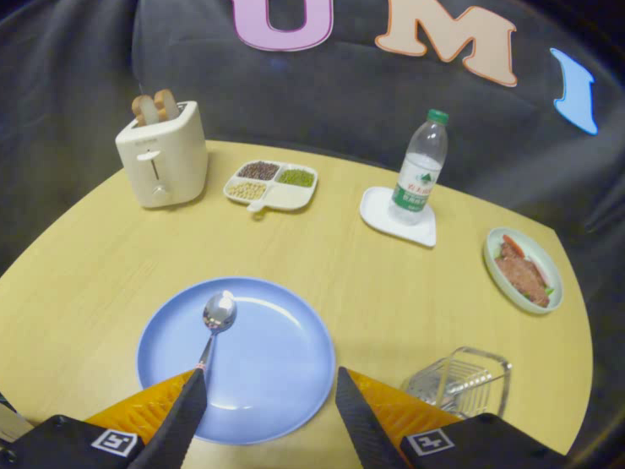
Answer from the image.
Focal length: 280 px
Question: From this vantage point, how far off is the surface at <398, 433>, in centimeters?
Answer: Approximately 7.0 centimetres.

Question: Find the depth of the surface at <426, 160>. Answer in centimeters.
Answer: Approximately 38.9 centimetres.

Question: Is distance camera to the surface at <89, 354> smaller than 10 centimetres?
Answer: No.

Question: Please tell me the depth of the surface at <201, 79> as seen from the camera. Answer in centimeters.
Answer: Approximately 63.8 centimetres.

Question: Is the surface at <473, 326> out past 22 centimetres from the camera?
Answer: Yes.

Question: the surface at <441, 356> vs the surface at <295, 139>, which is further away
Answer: The surface at <295, 139>.

